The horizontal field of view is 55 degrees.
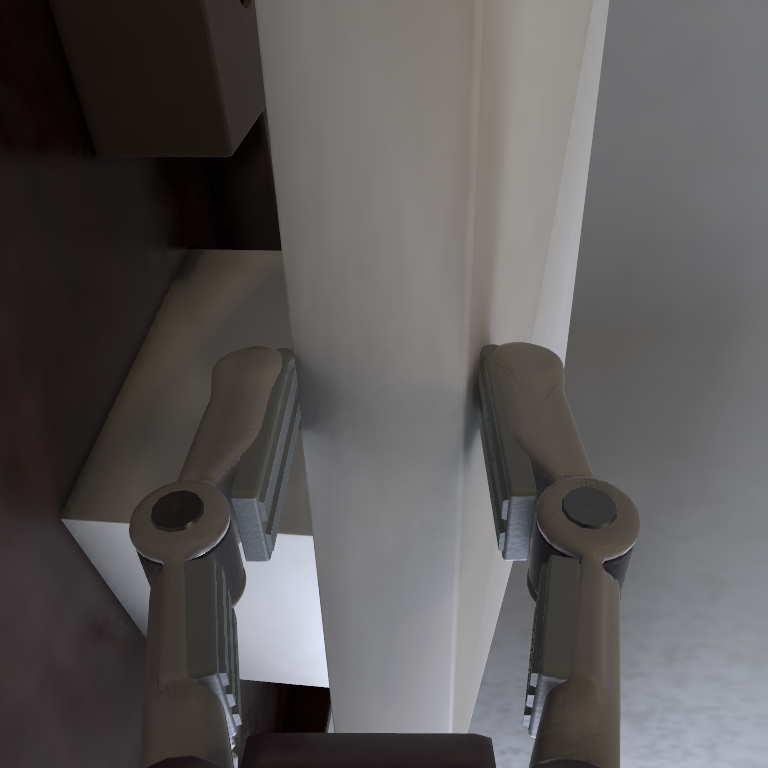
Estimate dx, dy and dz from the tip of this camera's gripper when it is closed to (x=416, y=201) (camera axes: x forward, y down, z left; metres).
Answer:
(-0.019, -0.031, -0.004)

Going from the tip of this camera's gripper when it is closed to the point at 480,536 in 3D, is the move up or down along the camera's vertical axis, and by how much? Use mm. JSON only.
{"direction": "down", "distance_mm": 27}

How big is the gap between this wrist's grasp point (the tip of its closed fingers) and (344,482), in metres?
0.020

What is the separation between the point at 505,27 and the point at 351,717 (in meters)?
0.150

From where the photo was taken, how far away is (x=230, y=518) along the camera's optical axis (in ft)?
0.320

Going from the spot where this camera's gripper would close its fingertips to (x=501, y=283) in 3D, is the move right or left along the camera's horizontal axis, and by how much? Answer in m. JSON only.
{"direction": "right", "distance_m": 0.021}

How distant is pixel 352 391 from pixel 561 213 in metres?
0.121

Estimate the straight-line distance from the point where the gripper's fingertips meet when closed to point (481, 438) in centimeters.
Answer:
1.6

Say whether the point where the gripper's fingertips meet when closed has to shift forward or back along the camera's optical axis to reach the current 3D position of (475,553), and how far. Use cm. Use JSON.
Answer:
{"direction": "forward", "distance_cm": 3.4}

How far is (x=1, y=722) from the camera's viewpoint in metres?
0.326

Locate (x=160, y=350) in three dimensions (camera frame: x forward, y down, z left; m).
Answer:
(0.443, -0.020, 0.135)

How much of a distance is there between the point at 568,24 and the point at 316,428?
0.356 ft

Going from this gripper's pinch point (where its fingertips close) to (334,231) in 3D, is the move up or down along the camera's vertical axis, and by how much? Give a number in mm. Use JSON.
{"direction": "up", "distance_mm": 28}

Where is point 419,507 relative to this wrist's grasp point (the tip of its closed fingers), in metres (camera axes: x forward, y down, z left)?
(0.011, 0.016, -0.006)

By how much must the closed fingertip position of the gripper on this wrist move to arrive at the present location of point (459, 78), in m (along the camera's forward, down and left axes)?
(-0.029, -0.044, -0.009)

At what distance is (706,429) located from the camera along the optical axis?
0.693 m

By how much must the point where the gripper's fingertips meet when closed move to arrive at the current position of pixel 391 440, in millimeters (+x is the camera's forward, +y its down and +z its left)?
(5, 4, -1)

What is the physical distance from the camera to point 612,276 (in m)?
0.600

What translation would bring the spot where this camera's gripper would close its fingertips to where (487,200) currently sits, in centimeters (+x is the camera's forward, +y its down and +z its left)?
(-1.3, -3.3, -1.5)

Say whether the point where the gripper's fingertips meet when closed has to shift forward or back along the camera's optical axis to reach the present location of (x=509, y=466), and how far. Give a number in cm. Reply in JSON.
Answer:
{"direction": "back", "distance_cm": 2.0}
